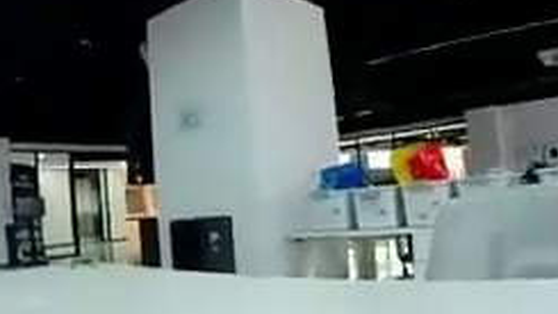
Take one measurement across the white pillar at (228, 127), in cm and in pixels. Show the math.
Physical size ≈ 142.3 cm
Edge pixels: (152, 132), (336, 121)
Apparent size = sqrt((336 - 152)^2 + (132 - 121)^2) = 184 px
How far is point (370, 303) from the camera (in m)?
0.858
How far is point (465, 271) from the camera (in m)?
1.177
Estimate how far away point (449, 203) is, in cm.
125.3
